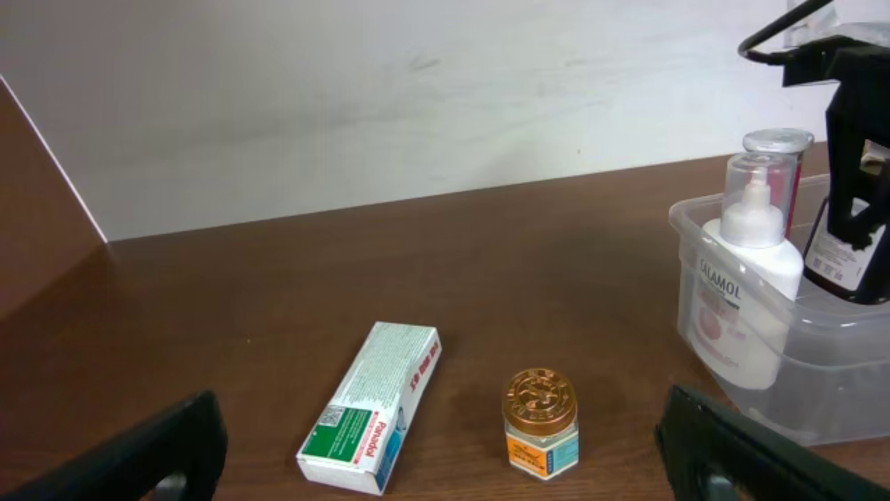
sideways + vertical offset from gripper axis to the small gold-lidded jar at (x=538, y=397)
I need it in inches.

right 1.9 in and down 4.1 in

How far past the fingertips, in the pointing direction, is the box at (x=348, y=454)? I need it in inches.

about 4.1 in

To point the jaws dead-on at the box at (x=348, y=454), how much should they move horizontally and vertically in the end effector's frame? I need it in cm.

left 5.5 cm and down 14.0 cm

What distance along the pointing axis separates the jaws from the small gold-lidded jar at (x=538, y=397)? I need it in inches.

about 4.4 in

